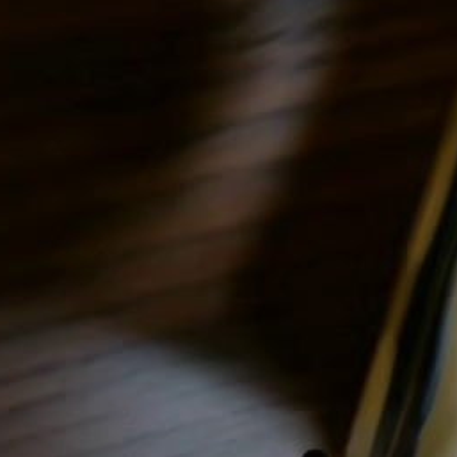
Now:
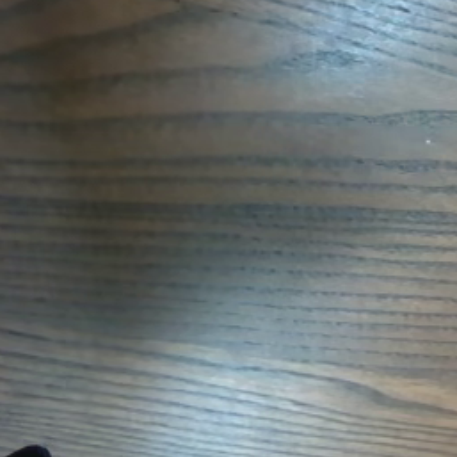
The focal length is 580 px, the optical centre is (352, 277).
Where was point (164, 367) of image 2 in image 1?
out of view
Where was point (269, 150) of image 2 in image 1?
out of view
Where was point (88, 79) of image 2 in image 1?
out of view
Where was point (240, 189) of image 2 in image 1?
out of view
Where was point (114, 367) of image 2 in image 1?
out of view
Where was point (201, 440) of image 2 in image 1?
out of view
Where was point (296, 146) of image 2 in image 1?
out of view
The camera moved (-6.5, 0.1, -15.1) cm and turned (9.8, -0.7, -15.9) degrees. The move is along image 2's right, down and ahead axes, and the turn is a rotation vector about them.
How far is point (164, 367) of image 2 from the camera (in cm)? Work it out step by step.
Match in image 1: out of view, so can't triangulate
Estimated depth ≈ 22.9 cm
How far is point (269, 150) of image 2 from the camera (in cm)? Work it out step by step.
Match in image 1: out of view, so can't triangulate
Estimated depth ≈ 20.0 cm
